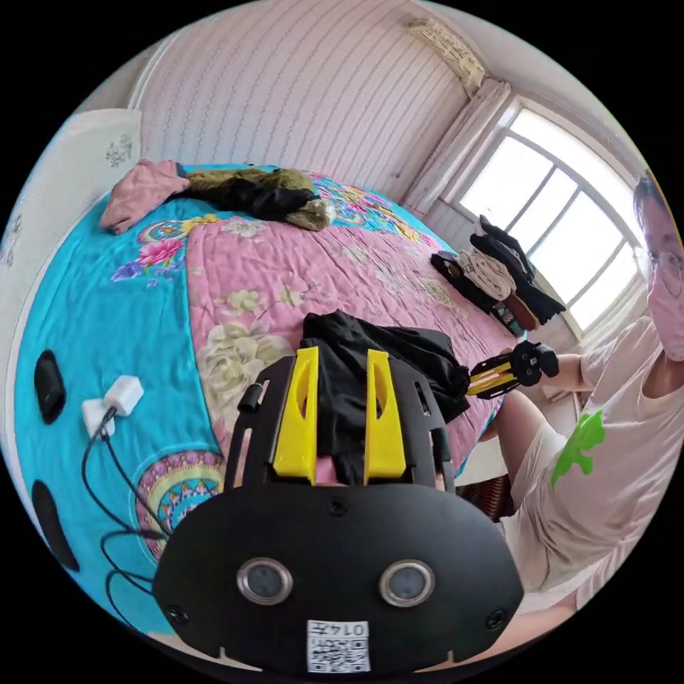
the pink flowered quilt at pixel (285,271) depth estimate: 44 cm
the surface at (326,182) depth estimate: 125 cm
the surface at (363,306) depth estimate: 47 cm
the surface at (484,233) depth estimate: 71 cm
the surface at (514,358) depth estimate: 33 cm
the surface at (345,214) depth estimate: 88 cm
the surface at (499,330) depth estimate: 85 cm
